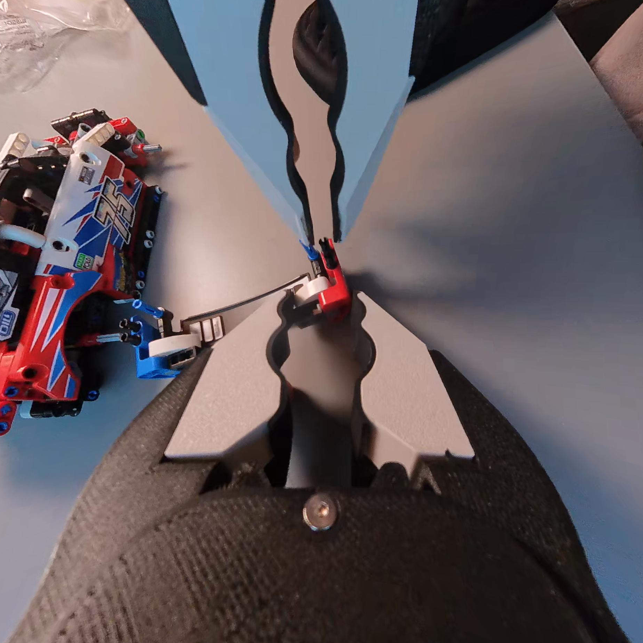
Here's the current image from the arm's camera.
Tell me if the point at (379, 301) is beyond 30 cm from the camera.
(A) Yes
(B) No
(B) No
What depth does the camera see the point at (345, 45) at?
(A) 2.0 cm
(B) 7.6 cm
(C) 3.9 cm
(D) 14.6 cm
(B) 7.6 cm
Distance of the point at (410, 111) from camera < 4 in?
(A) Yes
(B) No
(B) No
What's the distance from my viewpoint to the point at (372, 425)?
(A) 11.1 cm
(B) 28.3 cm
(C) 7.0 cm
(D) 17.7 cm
(C) 7.0 cm
